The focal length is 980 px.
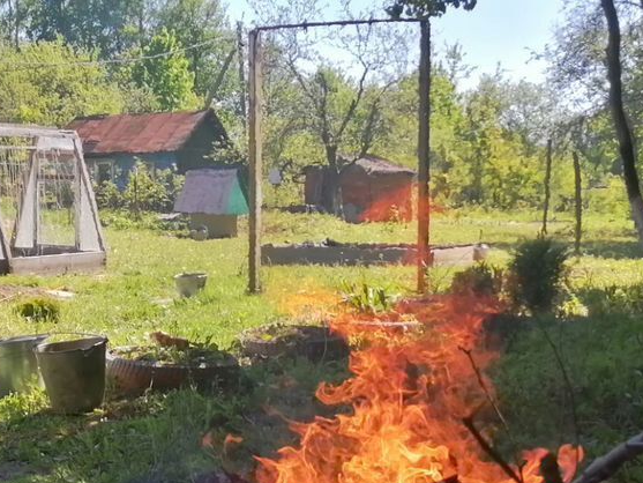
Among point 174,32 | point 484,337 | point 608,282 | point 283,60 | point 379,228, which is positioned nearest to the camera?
point 484,337

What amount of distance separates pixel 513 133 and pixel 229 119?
11.8 m

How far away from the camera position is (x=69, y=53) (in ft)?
155

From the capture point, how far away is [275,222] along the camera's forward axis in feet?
93.1

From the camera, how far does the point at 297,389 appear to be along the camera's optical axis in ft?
25.3

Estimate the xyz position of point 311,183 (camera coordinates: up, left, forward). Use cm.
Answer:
(230, 45, 3897)

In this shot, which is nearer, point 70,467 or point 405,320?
point 70,467

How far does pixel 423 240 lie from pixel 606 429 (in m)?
5.62

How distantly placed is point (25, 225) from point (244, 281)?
5271mm

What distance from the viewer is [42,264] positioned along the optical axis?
56.1 ft

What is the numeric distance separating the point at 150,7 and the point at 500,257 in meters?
47.3

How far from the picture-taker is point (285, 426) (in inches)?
264

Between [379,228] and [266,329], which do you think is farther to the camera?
[379,228]

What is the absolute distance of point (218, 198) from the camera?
28.4m

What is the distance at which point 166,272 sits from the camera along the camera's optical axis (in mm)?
17610

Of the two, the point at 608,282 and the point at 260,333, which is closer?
the point at 260,333

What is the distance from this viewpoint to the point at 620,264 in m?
19.3

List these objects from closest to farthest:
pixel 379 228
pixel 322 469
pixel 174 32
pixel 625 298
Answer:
pixel 322 469 → pixel 625 298 → pixel 379 228 → pixel 174 32

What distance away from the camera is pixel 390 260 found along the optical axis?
18.7 meters

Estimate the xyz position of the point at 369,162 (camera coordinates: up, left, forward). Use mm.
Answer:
(3095, -1850, 38815)

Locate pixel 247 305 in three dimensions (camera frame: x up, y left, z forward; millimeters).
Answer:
(-836, 975, 12807)

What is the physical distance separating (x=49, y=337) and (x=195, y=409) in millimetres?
2286

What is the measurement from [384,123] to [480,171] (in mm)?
4629
